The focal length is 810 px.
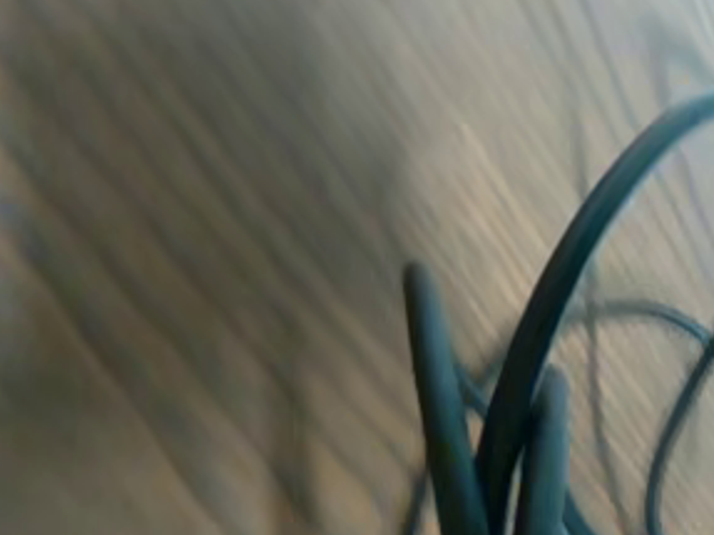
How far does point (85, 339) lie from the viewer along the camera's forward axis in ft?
0.57

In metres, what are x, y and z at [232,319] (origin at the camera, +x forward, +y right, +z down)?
(0.194, -0.028, 0.013)

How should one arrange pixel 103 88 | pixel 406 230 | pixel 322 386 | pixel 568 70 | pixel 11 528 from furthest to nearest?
pixel 568 70 → pixel 406 230 → pixel 322 386 → pixel 103 88 → pixel 11 528

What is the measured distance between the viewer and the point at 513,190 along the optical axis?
0.25 meters

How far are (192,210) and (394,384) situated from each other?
0.229 ft

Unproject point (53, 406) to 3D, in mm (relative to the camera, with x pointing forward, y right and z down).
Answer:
(170, -61, 28)

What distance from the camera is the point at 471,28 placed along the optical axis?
253 mm

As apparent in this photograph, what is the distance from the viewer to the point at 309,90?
21.5 centimetres

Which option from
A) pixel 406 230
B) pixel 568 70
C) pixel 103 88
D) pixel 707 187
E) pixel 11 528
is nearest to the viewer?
pixel 11 528

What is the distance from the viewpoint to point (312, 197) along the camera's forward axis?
21.1cm

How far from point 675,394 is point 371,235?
0.15 metres

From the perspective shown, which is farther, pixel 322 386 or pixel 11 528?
pixel 322 386

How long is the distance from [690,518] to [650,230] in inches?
4.40

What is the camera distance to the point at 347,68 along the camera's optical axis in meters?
0.22

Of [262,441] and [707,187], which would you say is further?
[707,187]

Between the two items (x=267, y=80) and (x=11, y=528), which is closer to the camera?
(x=11, y=528)

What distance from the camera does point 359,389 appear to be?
0.21 metres

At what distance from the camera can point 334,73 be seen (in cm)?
22.0

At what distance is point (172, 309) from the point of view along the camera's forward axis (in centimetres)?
18.6

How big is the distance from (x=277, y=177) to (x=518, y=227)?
8.5 centimetres

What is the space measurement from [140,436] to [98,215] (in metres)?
0.05

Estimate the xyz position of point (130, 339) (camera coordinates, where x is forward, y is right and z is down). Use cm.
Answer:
(18.0, -4.8, 1.6)

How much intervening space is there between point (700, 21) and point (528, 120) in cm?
12.4
